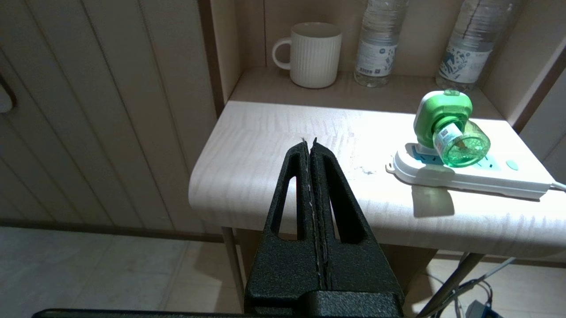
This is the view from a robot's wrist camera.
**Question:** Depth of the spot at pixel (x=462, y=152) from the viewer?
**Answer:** Roughly 28.7cm

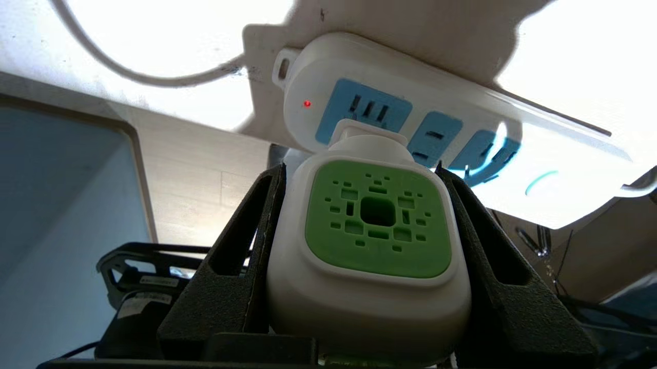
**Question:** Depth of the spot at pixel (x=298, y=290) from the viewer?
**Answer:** Roughly 7.2cm

